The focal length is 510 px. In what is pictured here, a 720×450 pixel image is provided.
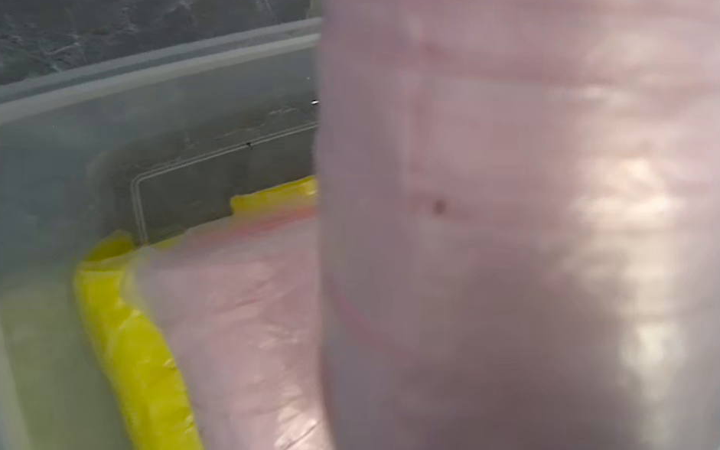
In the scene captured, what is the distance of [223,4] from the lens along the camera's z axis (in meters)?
0.238

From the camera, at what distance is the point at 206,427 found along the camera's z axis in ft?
0.563

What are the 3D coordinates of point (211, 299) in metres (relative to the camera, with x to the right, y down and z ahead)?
(-0.038, 0.018, 0.163)

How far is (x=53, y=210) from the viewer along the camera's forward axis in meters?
0.235

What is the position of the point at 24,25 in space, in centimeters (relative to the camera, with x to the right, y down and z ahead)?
(-12.3, -7.3, 22.6)

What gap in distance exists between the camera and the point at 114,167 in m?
0.237

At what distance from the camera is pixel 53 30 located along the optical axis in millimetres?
228

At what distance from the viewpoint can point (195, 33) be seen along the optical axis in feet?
0.779

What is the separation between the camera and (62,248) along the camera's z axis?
0.778 feet

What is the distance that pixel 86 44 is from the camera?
23.0cm

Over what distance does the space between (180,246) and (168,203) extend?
0.256ft

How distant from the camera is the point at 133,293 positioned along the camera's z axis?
16.8 centimetres

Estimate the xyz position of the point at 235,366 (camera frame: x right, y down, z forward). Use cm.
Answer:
(-3.2, 3.5, 16.7)
